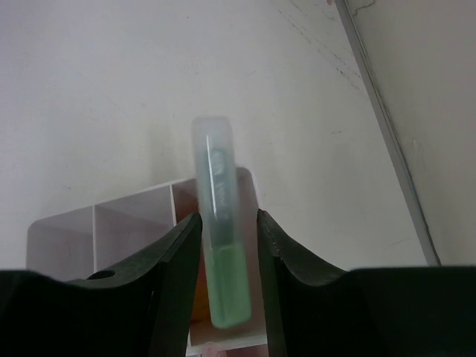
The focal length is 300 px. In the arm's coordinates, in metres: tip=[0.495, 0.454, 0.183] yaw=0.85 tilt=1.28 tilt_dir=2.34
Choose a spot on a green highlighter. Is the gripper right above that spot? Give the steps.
Green highlighter: pixel (222, 286)
Going straight down, the gripper lands at: (229, 218)
Offset right in the picture ≈ -0.002 m
Offset up in the picture ≈ -0.032 m
Picture right, in the arm's axes = (cos(yaw), sin(yaw)) = (cos(0.85), sin(0.85)) = (0.660, 0.751)
Picture up, in the arm's axes = (-sin(yaw), cos(yaw)) = (-0.751, 0.660)
Move = offset right · picture right + offset up · picture up = -0.002 · (0.660, 0.751) + (-0.032) · (-0.751, 0.660) = (0.023, -0.023) m
Target = tip + move = (0.495, 0.454) + (0.023, -0.023) = (0.518, 0.431) m
Length of the move = √(0.023² + (-0.023)²) = 0.033 m
Lined up (within 0.02 m)? 0.033 ≥ 0.02, so no
